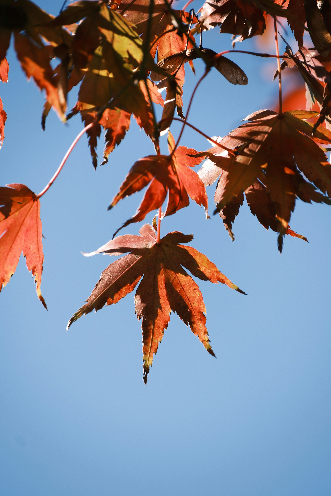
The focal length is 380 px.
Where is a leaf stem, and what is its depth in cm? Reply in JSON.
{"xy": [278, 65], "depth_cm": 14.0}
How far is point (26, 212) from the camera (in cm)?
15.2
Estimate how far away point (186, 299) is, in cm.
16.2
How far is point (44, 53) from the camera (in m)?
0.102
